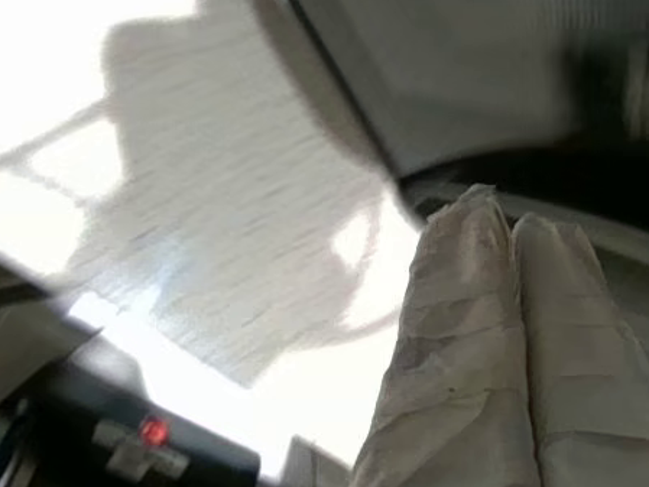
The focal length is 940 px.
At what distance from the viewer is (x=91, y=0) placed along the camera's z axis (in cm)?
31.5

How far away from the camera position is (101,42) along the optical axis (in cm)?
31.9

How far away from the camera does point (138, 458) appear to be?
42.23 inches

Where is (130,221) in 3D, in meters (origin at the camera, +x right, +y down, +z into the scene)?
(-0.066, -0.008, 0.338)

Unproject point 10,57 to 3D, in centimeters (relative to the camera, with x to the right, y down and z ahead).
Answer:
(-9.7, -5.9, 31.0)

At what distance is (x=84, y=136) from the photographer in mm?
325

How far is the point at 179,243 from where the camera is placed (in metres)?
0.346

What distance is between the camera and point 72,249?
33.2 cm

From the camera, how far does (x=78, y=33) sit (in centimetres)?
31.6

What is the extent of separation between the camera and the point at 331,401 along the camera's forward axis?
0.381 m

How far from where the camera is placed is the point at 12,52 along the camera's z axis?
1.017 ft
